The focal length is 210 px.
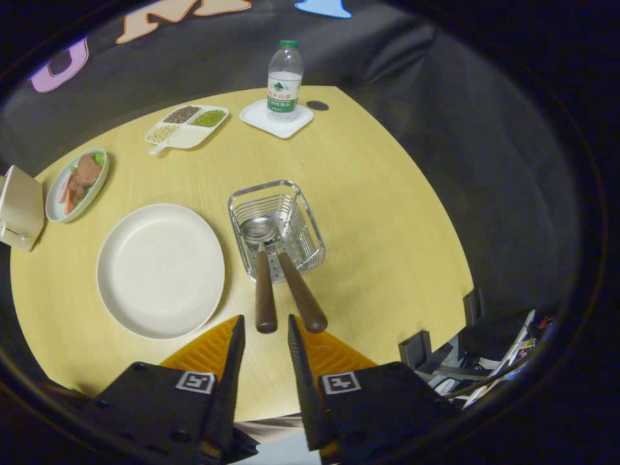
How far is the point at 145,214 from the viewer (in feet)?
0.83

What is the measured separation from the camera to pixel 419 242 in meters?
0.35

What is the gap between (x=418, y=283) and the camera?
0.32 m

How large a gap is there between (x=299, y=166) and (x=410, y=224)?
0.776 ft

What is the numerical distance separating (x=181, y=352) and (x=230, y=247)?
8.66 inches

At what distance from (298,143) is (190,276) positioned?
341mm

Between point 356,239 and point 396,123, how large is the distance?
804mm

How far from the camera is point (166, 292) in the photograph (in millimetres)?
234

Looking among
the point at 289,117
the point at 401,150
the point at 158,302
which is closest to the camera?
the point at 158,302

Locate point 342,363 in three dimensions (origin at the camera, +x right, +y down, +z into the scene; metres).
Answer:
(0.019, 0.071, 0.082)

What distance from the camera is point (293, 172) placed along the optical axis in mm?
359

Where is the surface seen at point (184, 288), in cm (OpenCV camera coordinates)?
(-16.9, 8.8, 24.3)

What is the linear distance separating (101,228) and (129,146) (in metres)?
0.26

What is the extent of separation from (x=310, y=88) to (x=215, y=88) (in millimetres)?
291

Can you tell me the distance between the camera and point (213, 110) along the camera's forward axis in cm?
39.8

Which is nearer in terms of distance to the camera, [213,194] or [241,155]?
[213,194]

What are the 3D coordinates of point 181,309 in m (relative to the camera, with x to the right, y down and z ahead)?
(-0.170, 0.119, 0.229)

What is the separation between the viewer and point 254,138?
381 millimetres

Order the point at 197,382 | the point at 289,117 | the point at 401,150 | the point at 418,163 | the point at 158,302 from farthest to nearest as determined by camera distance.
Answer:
the point at 418,163 > the point at 401,150 > the point at 289,117 > the point at 158,302 > the point at 197,382

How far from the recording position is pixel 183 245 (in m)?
0.26

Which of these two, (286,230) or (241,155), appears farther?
(241,155)

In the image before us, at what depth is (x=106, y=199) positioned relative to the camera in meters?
0.27
